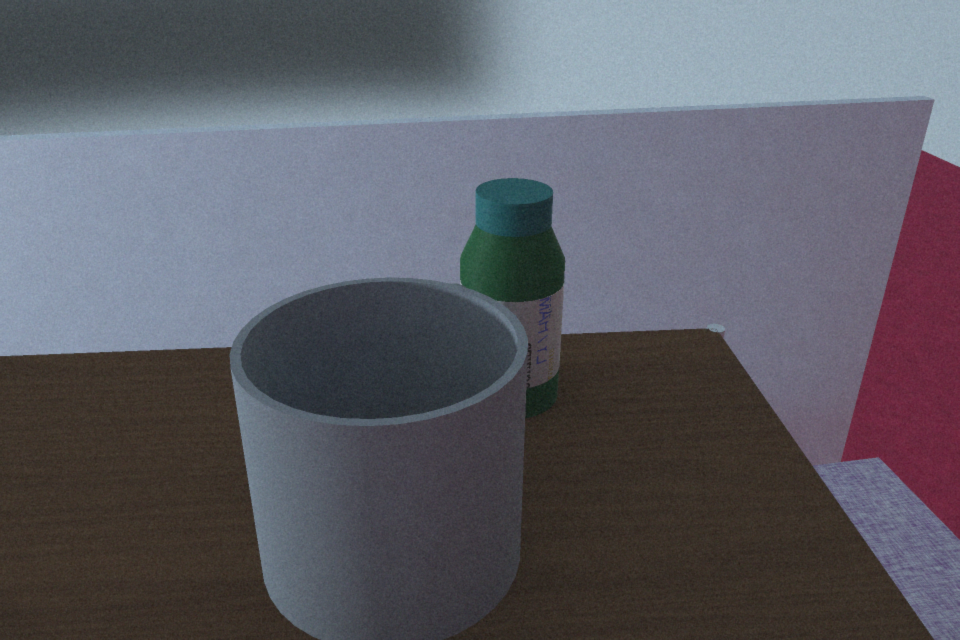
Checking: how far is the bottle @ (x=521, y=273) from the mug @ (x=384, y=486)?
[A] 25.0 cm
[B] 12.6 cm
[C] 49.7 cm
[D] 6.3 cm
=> [B] 12.6 cm
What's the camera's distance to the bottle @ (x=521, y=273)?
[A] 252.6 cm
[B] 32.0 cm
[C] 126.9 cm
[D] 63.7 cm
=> [B] 32.0 cm
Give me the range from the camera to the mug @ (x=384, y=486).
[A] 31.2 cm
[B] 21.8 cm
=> [B] 21.8 cm
